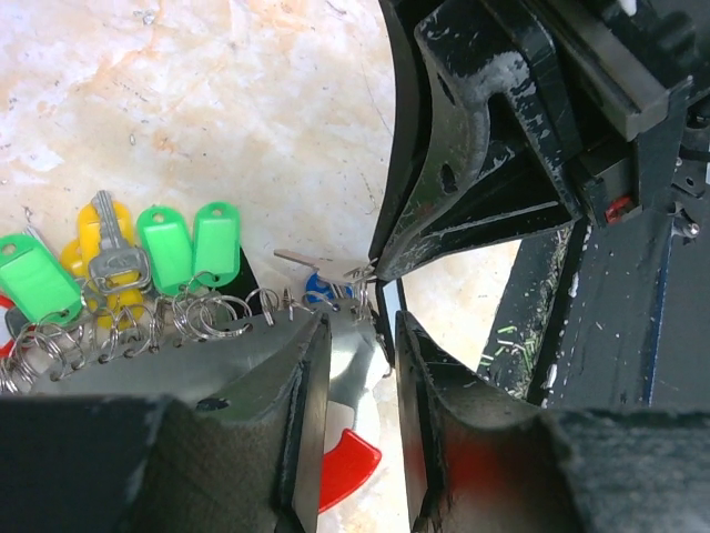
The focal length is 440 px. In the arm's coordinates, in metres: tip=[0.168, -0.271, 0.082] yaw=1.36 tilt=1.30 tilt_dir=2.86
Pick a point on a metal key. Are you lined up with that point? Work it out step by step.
Metal key: at (119, 258)
Where the gripper would land if it went straight down: (342, 350)
Gap right in the picture ≈ -0.102 m
Gap up in the picture ≈ 0.040 m
Picture right, in the arm's axes = (cos(yaw), sin(yaw)) = (cos(1.36), sin(1.36)) = (0.209, 0.978)
Picture up, in the arm's axes = (-sin(yaw), cos(yaw)) = (-0.978, 0.209)
Move = gap right · picture right + gap up · picture up = -0.102 · (0.209, 0.978) + 0.040 · (-0.978, 0.209) = (-0.060, -0.091) m
Target = tip + move = (0.168, -0.271) + (-0.060, -0.091) = (0.108, -0.362) m
Distance to move = √((-0.060)² + (-0.091)²) = 0.109 m
Lined up (within 0.02 m)? 0.109 ≥ 0.02, so no
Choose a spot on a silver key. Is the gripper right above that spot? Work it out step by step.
Silver key: at (334, 271)
Where the gripper would land if it went straight down: (342, 350)
Gap right in the picture ≈ -0.006 m
Gap up in the picture ≈ 0.030 m
Picture right, in the arm's axes = (cos(yaw), sin(yaw)) = (cos(1.36), sin(1.36)) = (0.209, 0.978)
Picture up, in the arm's axes = (-sin(yaw), cos(yaw)) = (-0.978, 0.209)
Move = gap right · picture right + gap up · picture up = -0.006 · (0.209, 0.978) + 0.030 · (-0.978, 0.209) = (-0.031, 0.000) m
Target = tip + move = (0.168, -0.271) + (-0.031, 0.000) = (0.137, -0.271) m
Distance to move = √((-0.031)² + 0.000²) = 0.031 m
Lined up (within 0.02 m)? 0.031 ≥ 0.02, so no
